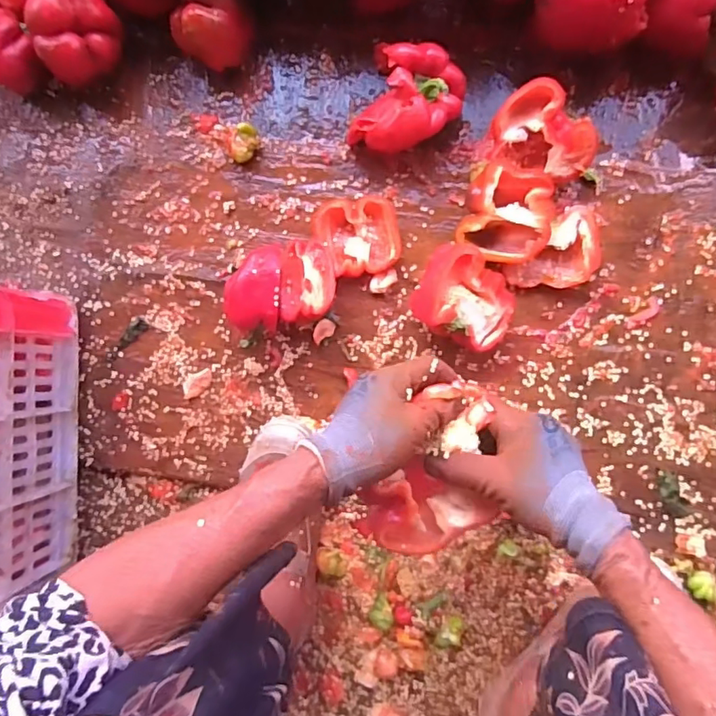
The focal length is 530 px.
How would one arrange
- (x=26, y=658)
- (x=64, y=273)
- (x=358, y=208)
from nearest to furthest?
1. (x=26, y=658)
2. (x=358, y=208)
3. (x=64, y=273)

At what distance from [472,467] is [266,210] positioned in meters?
0.363

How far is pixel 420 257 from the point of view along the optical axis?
57.1cm

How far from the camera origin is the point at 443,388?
405 millimetres

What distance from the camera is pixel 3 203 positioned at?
24.51 inches

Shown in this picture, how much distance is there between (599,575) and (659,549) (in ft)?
0.781

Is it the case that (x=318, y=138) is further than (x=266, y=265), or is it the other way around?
(x=318, y=138)

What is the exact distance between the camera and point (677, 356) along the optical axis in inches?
21.60

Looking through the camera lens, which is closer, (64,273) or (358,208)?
(358,208)

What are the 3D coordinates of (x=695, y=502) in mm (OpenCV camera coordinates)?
(334, 142, 541)

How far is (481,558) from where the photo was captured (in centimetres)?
56.8

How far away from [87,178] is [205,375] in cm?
27.5

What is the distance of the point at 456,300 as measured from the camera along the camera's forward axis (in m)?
0.507

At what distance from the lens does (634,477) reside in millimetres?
546

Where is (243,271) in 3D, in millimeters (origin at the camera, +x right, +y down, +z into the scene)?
(-108, -82, 501)

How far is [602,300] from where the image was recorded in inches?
21.93

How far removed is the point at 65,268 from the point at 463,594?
1.875ft

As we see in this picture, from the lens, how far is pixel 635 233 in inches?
21.94

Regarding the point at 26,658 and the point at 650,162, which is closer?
the point at 26,658

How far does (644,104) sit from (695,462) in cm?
37.0

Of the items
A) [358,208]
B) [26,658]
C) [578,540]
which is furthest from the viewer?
[358,208]

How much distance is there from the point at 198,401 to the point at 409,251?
0.927 feet

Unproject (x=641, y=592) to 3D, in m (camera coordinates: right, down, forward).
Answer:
(0.175, 0.145, 0.338)
